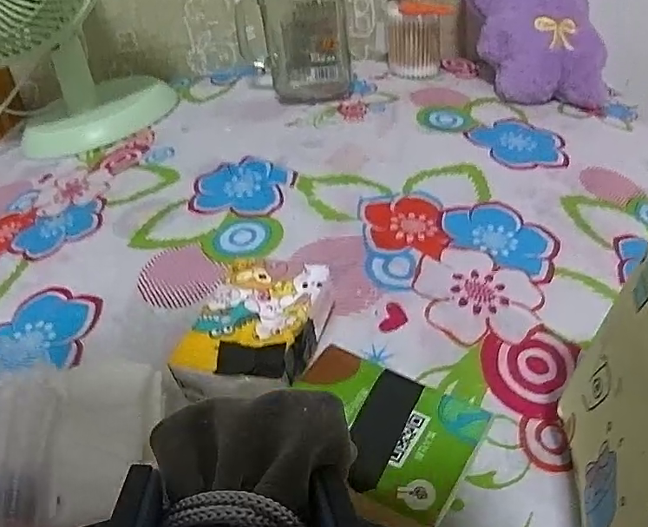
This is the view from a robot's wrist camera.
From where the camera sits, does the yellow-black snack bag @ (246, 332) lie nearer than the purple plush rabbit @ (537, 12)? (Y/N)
Y
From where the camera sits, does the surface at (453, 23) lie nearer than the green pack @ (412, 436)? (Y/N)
N
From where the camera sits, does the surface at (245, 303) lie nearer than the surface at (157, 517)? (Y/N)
N
